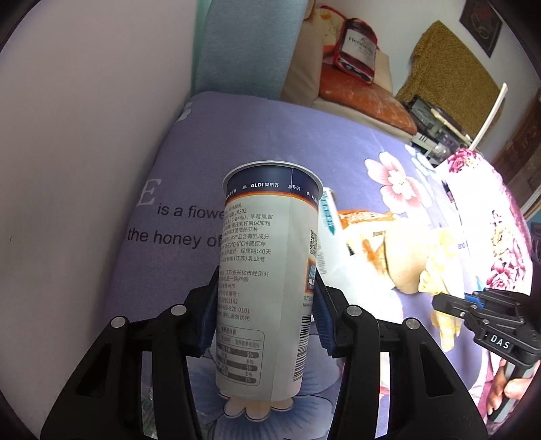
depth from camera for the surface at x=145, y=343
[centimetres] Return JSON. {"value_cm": 6.1}
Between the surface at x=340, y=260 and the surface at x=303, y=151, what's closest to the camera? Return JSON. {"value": "surface at x=340, y=260"}
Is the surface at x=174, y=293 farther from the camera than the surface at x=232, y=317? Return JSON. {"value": true}
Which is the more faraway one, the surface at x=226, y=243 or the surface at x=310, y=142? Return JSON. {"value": "surface at x=310, y=142"}
